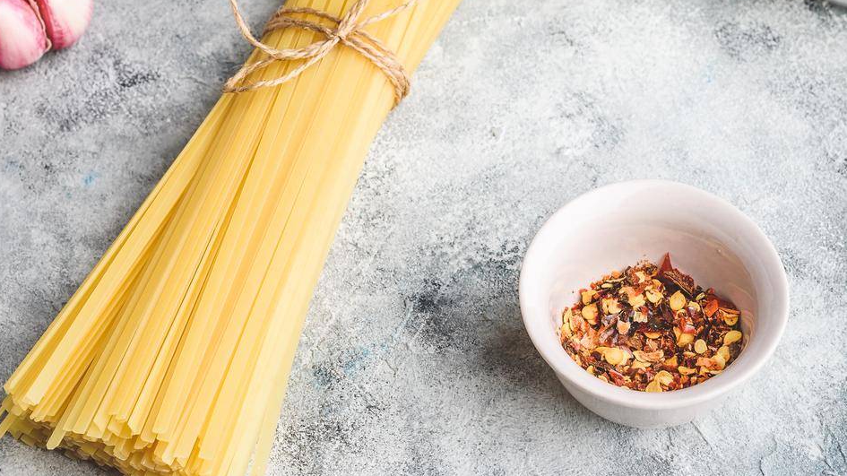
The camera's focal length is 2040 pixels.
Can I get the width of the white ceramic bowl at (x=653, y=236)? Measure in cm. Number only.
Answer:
6.0
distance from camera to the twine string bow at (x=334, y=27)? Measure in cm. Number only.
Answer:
49.8
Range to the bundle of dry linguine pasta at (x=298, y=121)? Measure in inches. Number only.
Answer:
19.0
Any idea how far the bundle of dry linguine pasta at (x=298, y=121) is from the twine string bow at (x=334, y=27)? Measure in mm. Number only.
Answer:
28
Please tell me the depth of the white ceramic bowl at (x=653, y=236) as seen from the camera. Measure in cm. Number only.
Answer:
46.7
